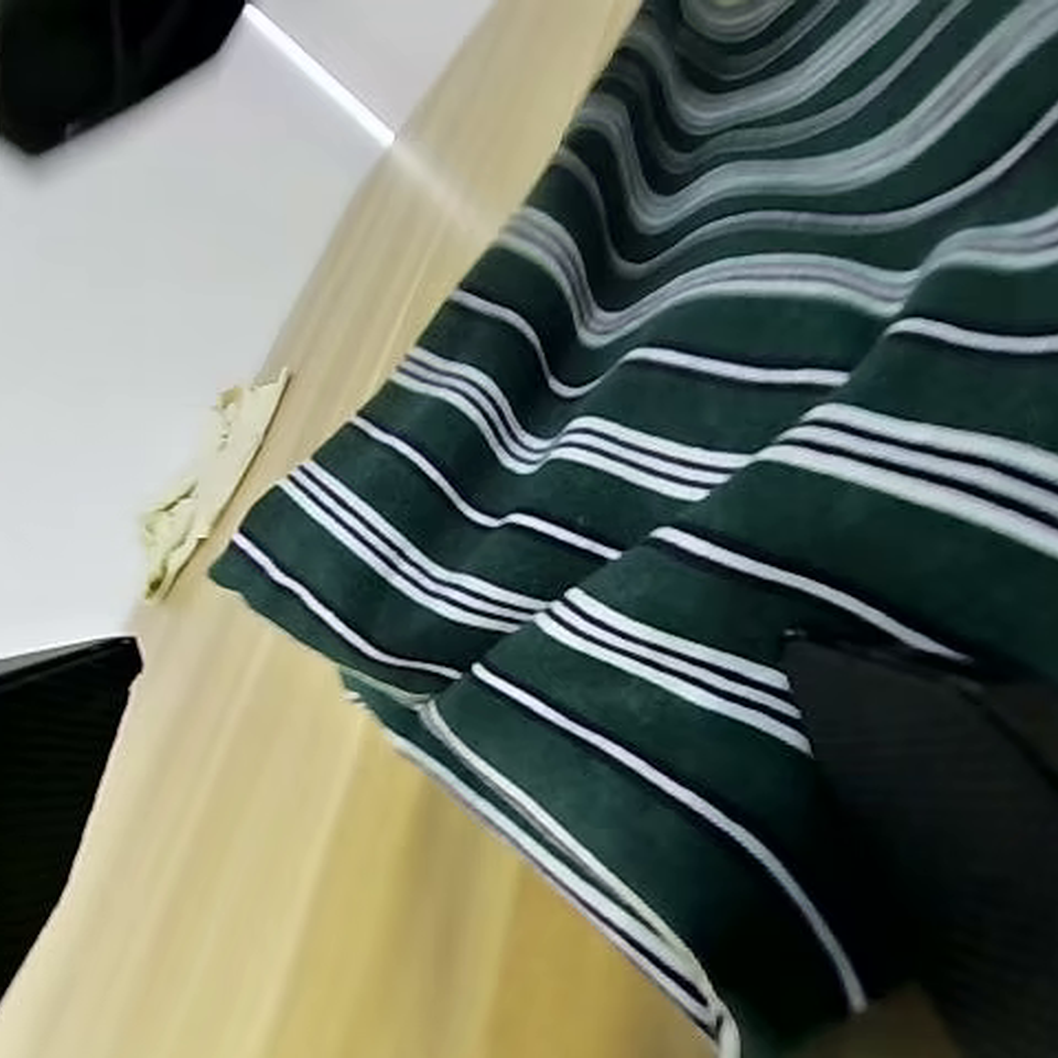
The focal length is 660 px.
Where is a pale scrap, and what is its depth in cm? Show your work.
Pixel: (197, 497)
Opposite edges: (146, 580), (267, 380)
Span in the image = √((267 − 146)² + (580 − 380)²) = 234 px
True span ≈ 21.7 cm
Distance = focal length × true span ÷ span in the image = 660 × 21.7 ÷ 234 = 61.2 cm
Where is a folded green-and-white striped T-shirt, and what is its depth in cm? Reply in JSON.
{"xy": [781, 375], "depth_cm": 13.4}
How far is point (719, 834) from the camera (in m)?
0.09
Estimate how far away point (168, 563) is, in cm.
58.7
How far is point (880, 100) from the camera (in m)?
0.14
